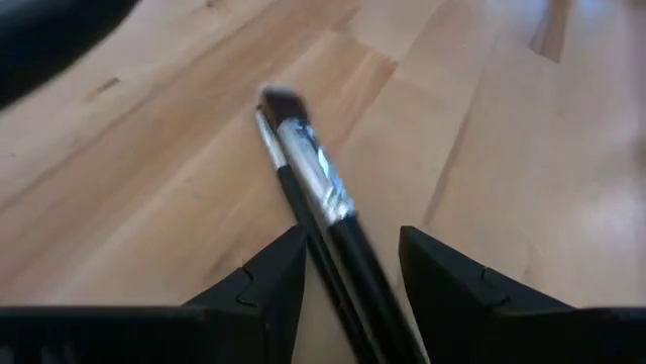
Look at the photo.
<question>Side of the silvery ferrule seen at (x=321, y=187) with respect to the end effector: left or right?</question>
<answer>For the silvery ferrule seen at (x=321, y=187), it's left.</answer>
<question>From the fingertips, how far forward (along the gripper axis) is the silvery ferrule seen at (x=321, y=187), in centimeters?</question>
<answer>1.6cm.</answer>
